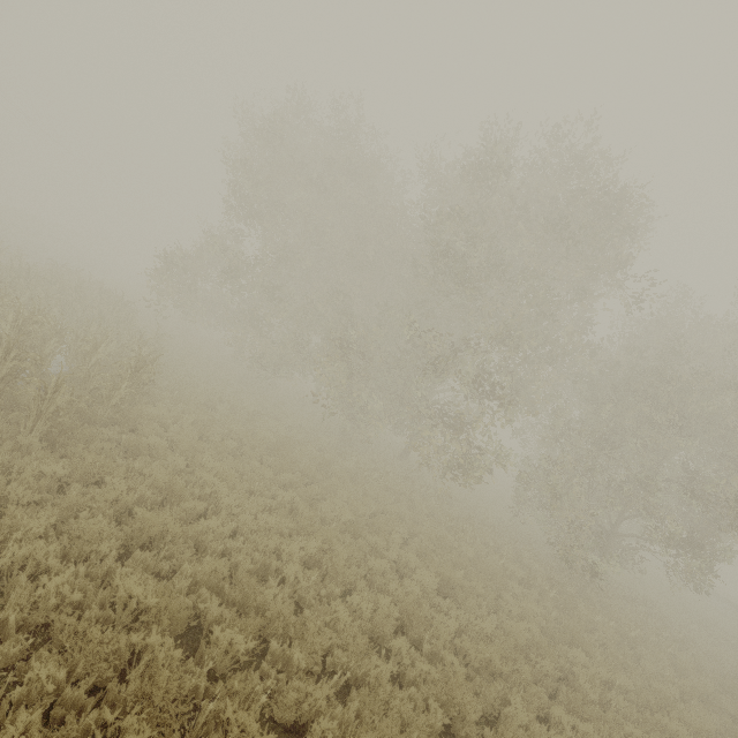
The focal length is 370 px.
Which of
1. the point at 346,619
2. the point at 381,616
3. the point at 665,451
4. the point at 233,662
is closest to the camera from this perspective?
the point at 233,662

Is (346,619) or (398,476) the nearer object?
(346,619)

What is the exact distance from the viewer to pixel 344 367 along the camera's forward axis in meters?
17.5

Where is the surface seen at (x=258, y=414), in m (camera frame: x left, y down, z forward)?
(4.90, 2.03, 16.41)

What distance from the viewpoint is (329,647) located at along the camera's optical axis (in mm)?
6191

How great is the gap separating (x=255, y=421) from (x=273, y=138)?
1396cm

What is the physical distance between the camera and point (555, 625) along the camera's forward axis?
11055 millimetres

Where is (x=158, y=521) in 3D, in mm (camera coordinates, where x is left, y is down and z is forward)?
(3727, 2706, 6535)

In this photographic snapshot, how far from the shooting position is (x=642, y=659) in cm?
1116

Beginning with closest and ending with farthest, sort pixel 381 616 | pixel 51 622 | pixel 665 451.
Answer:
pixel 51 622
pixel 381 616
pixel 665 451

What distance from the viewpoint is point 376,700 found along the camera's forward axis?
5426 mm

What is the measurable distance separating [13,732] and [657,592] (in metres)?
29.0

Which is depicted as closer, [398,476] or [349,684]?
[349,684]

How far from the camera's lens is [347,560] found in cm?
876

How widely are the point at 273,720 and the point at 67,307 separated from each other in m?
17.3

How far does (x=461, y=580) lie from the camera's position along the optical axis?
9.80 m

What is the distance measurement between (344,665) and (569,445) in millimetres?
13627

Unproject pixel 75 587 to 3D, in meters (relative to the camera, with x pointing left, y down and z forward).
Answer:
(3.90, 2.91, 4.91)

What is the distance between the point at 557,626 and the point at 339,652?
8.48 m

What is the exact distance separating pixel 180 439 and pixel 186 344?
14953mm

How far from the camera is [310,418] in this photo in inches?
791

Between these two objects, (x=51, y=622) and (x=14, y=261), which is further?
(x=14, y=261)

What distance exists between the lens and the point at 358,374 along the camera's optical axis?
54.5 feet
